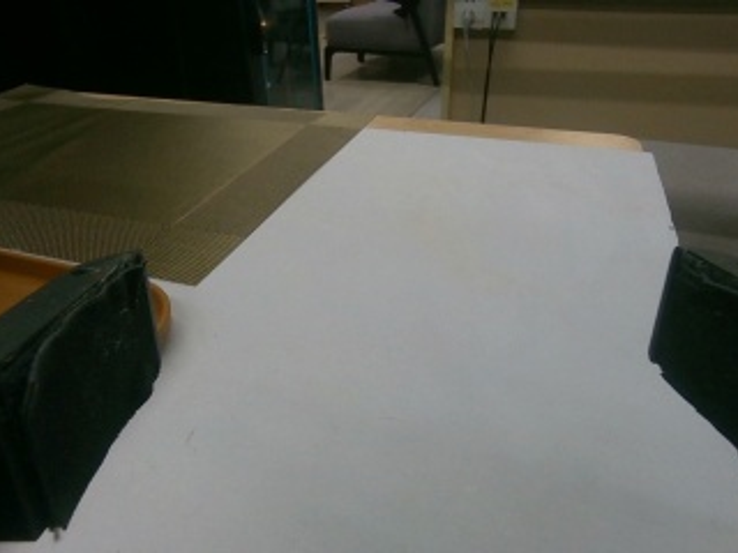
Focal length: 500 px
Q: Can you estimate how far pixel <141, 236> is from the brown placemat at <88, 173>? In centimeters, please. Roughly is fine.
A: 13 cm
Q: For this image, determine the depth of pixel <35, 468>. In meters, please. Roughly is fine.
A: Close to 0.06 m.
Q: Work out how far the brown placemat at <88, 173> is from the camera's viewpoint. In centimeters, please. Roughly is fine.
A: The camera is 38 cm from the brown placemat at <88, 173>.
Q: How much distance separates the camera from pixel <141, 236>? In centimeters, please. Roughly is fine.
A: Close to 30 cm.
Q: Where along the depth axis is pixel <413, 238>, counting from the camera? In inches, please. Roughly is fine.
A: Roughly 11 in.
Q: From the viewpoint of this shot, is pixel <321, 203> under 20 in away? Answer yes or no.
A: yes
